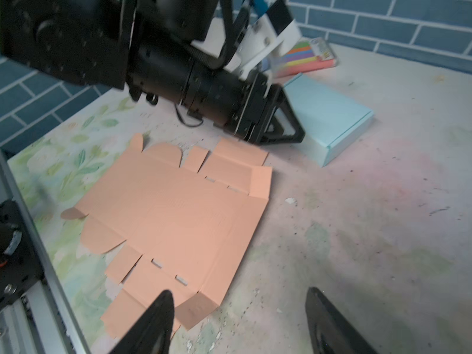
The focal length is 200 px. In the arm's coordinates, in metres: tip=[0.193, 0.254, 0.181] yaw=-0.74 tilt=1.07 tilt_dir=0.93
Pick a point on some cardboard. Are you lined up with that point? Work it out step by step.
Cardboard: pixel (183, 214)
Spot straight below the gripper: (260, 318)
Gap right in the picture ≈ -0.112 m
Gap up in the picture ≈ 0.132 m
Picture right, in the arm's axes = (cos(yaw), sin(yaw)) = (cos(-0.74), sin(-0.74)) = (0.738, -0.674)
Picture up, in the arm's axes = (-sin(yaw), cos(yaw)) = (0.674, 0.738)
Move = gap right × picture right + gap up × picture up = -0.112 × (0.738, -0.674) + 0.132 × (0.674, 0.738) = (0.006, 0.173) m
New position = tip + move = (0.193, 0.254) + (0.006, 0.173) = (0.199, 0.427) m
Length of the move = √(0.006² + 0.173²) = 0.173 m
Lined up (within 0.02 m)? 0.173 ≥ 0.02, so no
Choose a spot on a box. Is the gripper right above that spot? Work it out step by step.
Box: pixel (335, 119)
Spot straight below the gripper: (260, 318)
Gap right in the picture ≈ 0.139 m
Gap up in the picture ≈ 0.244 m
Picture right, in the arm's axes = (cos(yaw), sin(yaw)) = (cos(-0.74), sin(-0.74)) = (0.738, -0.674)
Picture up, in the arm's axes = (-sin(yaw), cos(yaw)) = (0.674, 0.738)
Move = gap right × picture right + gap up × picture up = 0.139 × (0.738, -0.674) + 0.244 × (0.674, 0.738) = (0.267, 0.086) m
New position = tip + move = (0.193, 0.254) + (0.267, 0.086) = (0.460, 0.340) m
Length of the move = √(0.267² + 0.086²) = 0.281 m
Lined up (within 0.02 m)? 0.281 ≥ 0.02, so no
